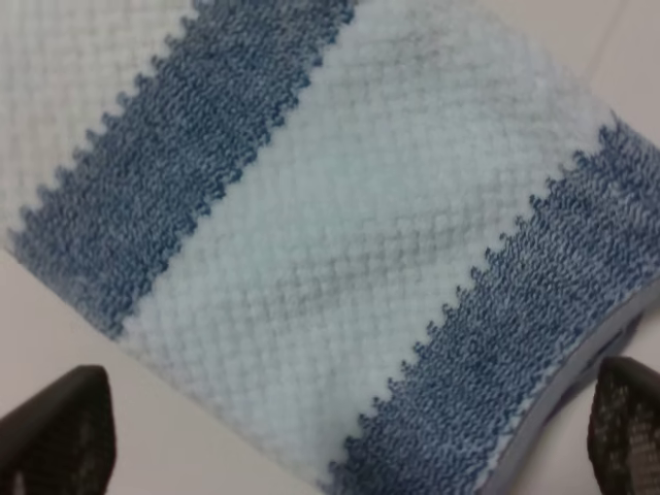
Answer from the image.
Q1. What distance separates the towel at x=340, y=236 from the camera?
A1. 22.0 centimetres

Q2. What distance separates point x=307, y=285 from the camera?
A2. 22.4 centimetres

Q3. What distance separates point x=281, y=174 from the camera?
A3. 22.3 centimetres

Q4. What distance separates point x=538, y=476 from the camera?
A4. 25.1 centimetres

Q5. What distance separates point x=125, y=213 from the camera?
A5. 22.6 centimetres

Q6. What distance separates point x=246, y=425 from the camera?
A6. 23.4 centimetres

